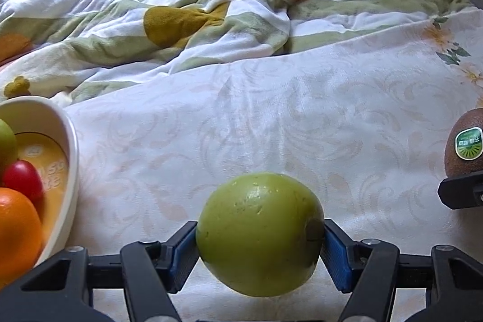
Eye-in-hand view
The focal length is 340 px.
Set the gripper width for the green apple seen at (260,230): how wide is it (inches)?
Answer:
1.9
